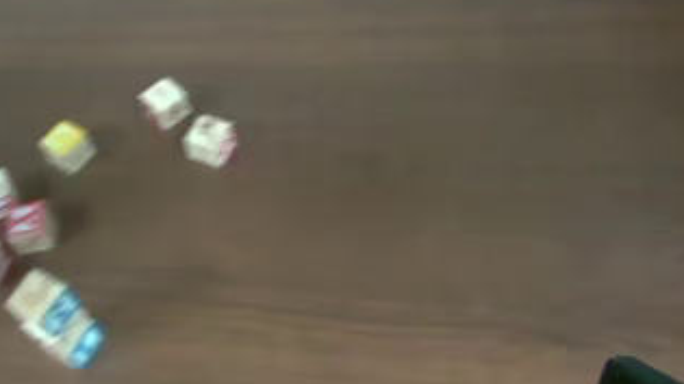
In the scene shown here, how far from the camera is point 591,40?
0.704 m

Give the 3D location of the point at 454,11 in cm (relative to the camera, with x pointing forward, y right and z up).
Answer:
(72.7, 11.3, 18.5)

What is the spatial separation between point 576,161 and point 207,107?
1.087ft

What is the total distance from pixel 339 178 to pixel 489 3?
26.5cm

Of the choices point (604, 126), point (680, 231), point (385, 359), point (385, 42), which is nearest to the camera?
point (385, 359)

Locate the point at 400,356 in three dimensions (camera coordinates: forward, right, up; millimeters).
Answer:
(533, 40, -118)

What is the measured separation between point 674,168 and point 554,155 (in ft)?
0.308

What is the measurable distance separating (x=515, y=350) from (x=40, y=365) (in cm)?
35.3

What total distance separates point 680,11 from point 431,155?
30.7cm

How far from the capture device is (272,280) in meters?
0.564

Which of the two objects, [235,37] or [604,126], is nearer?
[604,126]

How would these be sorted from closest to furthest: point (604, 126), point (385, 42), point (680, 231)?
point (680, 231)
point (604, 126)
point (385, 42)

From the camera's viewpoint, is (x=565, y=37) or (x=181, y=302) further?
(x=565, y=37)

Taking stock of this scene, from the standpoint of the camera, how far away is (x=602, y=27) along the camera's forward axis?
713 millimetres

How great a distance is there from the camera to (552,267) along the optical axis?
0.572 m

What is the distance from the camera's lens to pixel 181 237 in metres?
0.586

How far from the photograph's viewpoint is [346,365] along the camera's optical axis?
0.529 metres

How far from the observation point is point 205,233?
0.587 meters

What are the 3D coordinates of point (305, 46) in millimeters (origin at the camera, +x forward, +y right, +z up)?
(703, -38, 147)

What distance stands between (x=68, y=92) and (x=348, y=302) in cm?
35.3

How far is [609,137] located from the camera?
25.21 inches

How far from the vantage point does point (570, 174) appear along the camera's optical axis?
24.37 inches

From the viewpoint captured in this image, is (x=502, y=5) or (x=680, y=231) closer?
(x=680, y=231)
